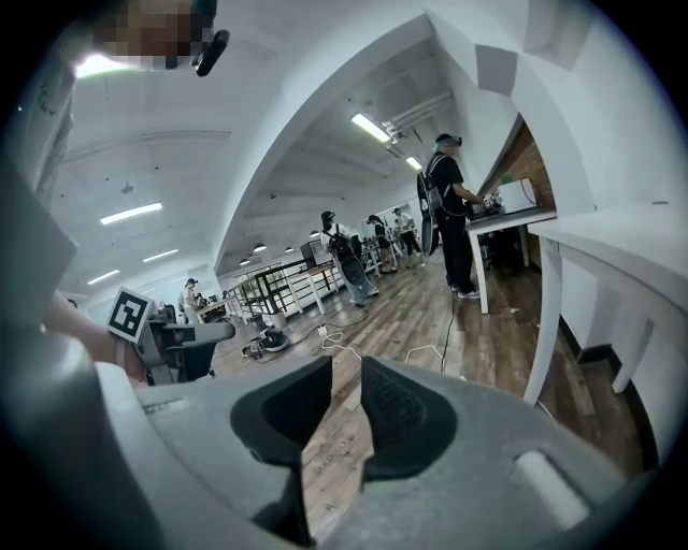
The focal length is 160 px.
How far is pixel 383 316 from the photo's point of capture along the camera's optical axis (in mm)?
1913

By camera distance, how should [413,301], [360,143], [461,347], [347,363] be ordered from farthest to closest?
[360,143] > [413,301] > [347,363] > [461,347]

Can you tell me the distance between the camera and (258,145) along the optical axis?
1.48 metres

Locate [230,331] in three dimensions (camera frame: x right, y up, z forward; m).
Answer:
(-0.179, -0.084, 0.215)

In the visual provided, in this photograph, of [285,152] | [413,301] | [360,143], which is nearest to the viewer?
[285,152]

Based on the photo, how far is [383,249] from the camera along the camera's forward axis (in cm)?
402.8

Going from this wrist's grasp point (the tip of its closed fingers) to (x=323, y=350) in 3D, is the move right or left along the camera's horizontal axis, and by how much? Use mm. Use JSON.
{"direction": "left", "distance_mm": 221}

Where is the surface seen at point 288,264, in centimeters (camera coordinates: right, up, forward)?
(-119.6, 27.2, 329.9)

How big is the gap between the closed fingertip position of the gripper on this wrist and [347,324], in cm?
196.1

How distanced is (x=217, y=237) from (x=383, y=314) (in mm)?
4836

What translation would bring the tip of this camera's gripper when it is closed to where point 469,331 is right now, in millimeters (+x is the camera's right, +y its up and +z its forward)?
(975, -368, 950)

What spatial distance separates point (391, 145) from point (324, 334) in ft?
13.80

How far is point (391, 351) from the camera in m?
1.22

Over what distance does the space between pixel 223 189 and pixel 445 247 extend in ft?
13.25

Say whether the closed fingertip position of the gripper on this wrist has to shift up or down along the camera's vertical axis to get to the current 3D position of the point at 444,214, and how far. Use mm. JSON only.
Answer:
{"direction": "up", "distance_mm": 684}

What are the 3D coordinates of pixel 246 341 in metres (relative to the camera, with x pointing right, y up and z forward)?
(-1.726, -1.110, 2.480)

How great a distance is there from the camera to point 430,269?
3.24 m

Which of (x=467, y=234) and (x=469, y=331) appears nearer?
(x=469, y=331)

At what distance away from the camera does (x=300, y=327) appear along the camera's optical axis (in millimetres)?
2434

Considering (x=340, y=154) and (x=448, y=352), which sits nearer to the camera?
(x=448, y=352)

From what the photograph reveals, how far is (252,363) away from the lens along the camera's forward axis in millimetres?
1653

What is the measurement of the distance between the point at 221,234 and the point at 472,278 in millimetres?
5264

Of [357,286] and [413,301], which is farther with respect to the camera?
[357,286]

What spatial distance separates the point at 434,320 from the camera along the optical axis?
1.41 m

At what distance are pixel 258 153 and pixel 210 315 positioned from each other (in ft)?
15.98

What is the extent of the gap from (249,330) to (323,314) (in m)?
1.80

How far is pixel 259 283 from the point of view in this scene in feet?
9.46
